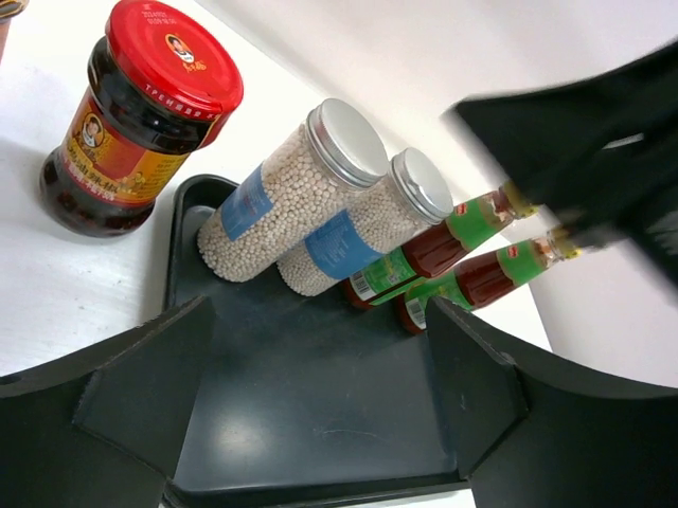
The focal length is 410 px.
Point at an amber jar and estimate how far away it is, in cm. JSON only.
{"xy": [163, 92], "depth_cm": 17.7}
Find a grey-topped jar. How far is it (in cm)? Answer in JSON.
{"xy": [333, 158], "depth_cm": 22.9}
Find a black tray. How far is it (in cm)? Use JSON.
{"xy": [316, 413], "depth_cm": 32.3}
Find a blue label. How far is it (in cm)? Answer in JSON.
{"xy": [248, 203], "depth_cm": 27.1}
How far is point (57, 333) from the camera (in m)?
0.23
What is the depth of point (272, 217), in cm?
26.6
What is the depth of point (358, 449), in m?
0.34
